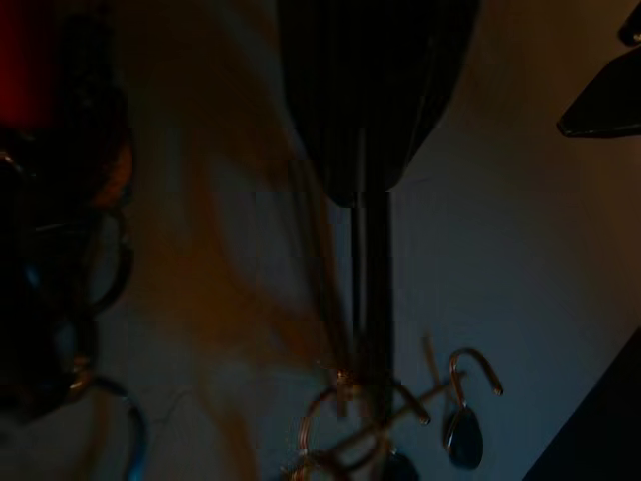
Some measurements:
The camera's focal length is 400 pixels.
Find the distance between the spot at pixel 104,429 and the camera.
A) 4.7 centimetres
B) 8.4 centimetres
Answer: B) 8.4 centimetres
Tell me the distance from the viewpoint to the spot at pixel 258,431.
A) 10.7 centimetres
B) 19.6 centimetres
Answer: A) 10.7 centimetres
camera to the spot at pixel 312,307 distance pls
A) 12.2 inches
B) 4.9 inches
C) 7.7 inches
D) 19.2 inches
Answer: B) 4.9 inches
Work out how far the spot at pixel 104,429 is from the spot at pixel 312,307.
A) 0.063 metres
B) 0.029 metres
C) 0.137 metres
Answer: A) 0.063 metres
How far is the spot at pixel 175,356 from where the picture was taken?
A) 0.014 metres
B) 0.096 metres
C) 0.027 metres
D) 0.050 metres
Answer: B) 0.096 metres
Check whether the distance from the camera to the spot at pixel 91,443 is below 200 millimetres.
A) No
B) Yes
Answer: B) Yes
